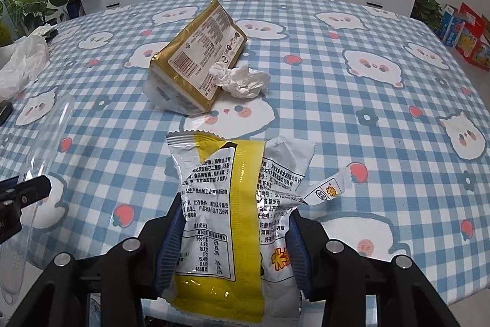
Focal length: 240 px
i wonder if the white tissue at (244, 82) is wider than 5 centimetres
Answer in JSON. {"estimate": false}
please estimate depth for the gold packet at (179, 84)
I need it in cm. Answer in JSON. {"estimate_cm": 24.2}
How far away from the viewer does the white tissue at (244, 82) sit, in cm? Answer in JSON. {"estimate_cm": 26.4}
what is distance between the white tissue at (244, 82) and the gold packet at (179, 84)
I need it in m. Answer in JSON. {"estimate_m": 0.072}
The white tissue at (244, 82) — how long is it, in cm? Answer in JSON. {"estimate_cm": 6.1}
